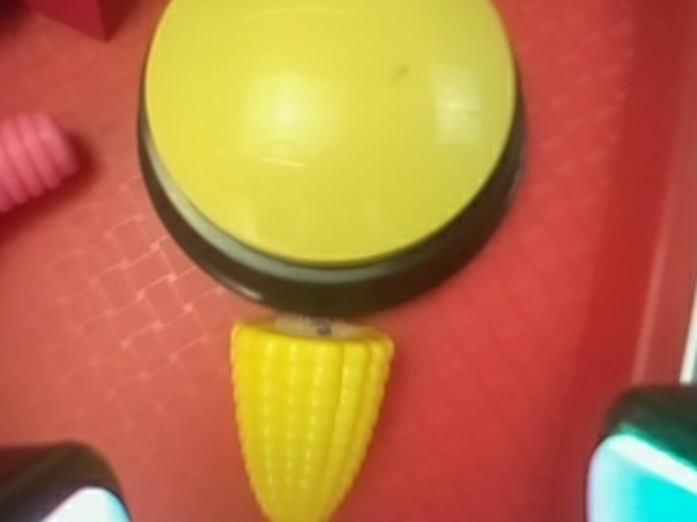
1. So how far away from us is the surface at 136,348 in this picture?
14.5 centimetres
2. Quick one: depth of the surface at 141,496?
14.0 centimetres
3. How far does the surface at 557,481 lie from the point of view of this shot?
13.7 centimetres
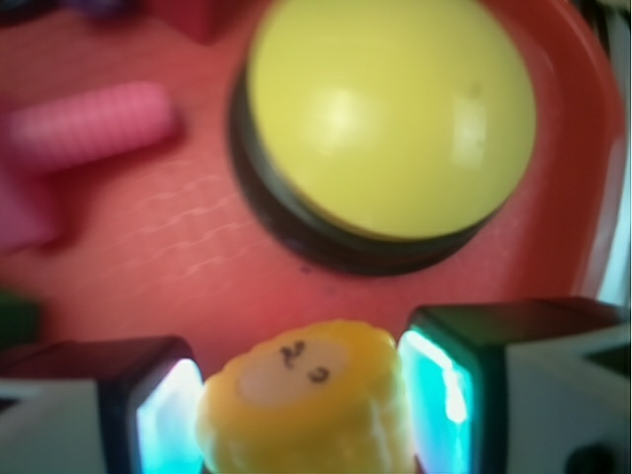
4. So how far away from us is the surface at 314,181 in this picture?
7.2 centimetres
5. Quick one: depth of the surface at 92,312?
9.8 centimetres
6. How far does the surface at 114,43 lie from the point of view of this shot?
10.6 centimetres
